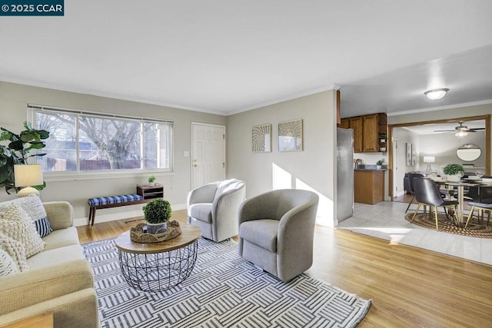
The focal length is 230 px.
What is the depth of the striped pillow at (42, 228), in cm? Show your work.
Endpoints: (39, 218), (47, 235)
Real size ≈ 17.7 cm
Apparent size = sqrt((47 - 39)^2 + (235 - 218)^2) = 19 px
Depth = focal length * real size / apparent size = 230 * 17.7 / 19 = 214.3 cm
